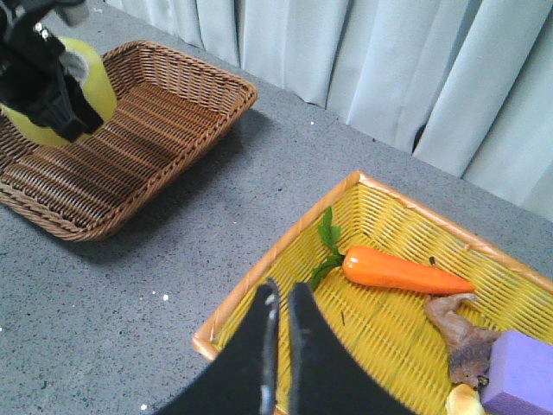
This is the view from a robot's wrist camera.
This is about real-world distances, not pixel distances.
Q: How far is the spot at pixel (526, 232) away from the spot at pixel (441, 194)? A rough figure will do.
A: I'd say 12 cm.
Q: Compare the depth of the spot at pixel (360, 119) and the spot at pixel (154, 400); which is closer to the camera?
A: The spot at pixel (154, 400) is nearer the lens.
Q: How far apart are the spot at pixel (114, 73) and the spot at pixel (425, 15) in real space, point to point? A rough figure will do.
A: Roughly 44 cm in a straight line.
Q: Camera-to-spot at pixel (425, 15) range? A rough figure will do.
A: Approximately 50 cm.
